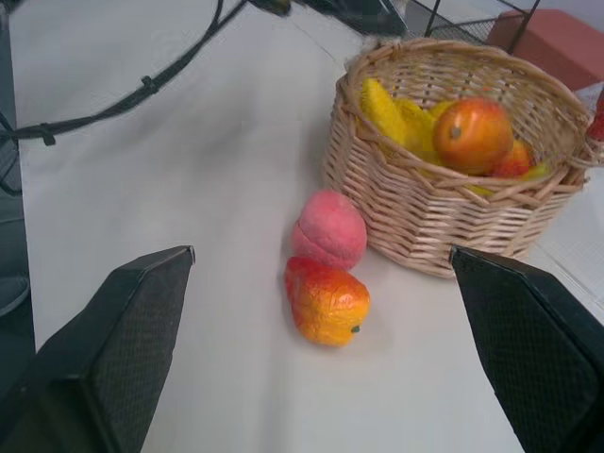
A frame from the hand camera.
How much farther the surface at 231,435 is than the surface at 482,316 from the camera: 13.8 cm.
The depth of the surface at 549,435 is 6.3 cm.
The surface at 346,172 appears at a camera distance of 29.2 cm.
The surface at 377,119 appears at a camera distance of 31.5 cm.
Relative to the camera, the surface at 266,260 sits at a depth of 30.2 cm.
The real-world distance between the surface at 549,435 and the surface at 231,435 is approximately 20.2 cm.
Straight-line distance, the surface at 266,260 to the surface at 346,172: 9.5 cm.
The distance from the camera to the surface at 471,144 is 27.9 cm.
